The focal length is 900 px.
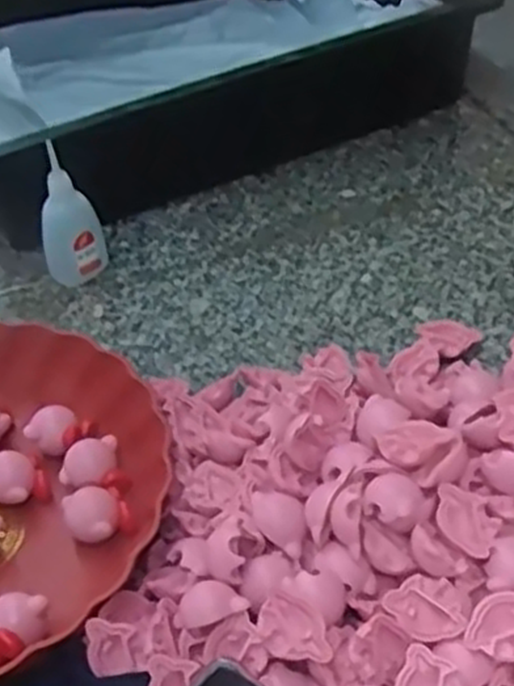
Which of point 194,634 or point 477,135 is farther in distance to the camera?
point 477,135

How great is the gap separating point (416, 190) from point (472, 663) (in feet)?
1.35

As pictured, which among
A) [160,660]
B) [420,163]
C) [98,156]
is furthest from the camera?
[420,163]

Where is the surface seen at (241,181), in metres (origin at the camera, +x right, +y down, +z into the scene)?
(-0.012, -0.124, 0.715)

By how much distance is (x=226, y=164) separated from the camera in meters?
0.71

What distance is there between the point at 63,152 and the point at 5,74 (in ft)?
0.36

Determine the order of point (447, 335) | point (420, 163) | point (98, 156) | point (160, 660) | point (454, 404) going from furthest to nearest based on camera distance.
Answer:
point (420, 163)
point (98, 156)
point (447, 335)
point (454, 404)
point (160, 660)

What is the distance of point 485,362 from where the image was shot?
55.3cm

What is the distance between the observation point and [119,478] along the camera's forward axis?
0.48 m

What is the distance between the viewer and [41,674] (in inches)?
14.53

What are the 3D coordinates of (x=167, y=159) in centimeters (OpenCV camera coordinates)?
(-6.6, -13.3, 67.1)

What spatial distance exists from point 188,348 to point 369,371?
0.410 ft

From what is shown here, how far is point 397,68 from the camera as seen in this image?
726 millimetres

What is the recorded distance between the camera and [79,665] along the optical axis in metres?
0.37

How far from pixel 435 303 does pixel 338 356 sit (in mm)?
90

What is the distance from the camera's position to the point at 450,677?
362 millimetres

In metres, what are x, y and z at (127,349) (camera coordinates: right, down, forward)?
(-0.084, 0.005, 0.582)

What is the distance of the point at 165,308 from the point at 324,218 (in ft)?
0.48

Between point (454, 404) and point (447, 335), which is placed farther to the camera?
point (447, 335)

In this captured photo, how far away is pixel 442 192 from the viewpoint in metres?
0.69

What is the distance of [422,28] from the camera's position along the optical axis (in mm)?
710

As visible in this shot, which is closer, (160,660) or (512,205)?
(160,660)

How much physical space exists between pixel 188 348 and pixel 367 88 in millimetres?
282
